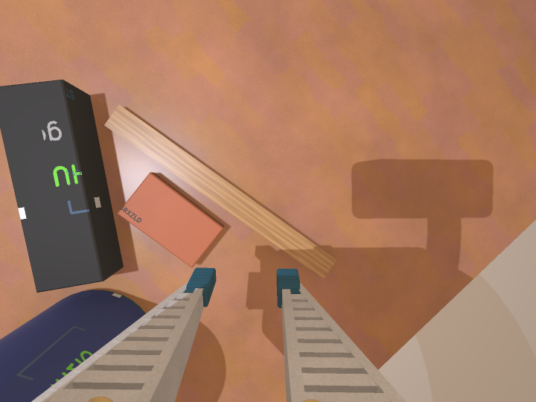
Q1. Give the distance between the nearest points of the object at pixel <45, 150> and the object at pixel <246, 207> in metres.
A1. 0.007

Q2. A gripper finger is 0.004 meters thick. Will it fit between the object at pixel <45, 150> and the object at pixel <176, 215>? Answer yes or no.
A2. yes

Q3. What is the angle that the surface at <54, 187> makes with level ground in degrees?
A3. 0

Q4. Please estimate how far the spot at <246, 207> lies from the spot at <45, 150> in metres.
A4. 0.113

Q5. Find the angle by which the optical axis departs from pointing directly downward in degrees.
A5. 7

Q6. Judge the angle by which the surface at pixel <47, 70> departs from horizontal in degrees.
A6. 0

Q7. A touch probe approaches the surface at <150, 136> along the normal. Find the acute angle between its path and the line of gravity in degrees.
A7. 0

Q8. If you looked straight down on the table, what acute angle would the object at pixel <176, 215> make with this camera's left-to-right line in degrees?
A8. 39

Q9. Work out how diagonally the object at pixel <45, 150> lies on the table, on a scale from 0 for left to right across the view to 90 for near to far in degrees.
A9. 82

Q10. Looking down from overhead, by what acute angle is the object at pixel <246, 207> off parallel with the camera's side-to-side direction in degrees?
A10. 36

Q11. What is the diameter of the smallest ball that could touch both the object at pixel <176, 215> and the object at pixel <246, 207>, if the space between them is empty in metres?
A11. 0.007

